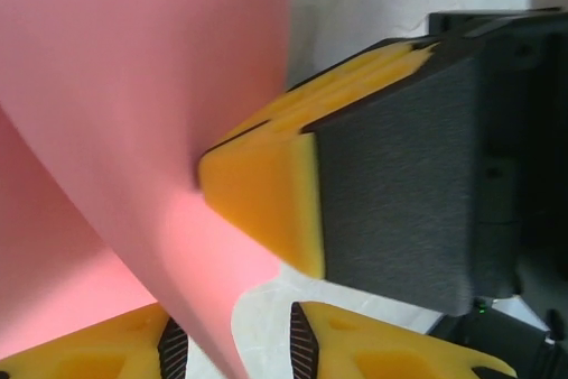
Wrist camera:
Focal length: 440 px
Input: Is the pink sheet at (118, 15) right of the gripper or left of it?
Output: Left.
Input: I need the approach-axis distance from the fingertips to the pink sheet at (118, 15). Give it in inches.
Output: 1.2 in.
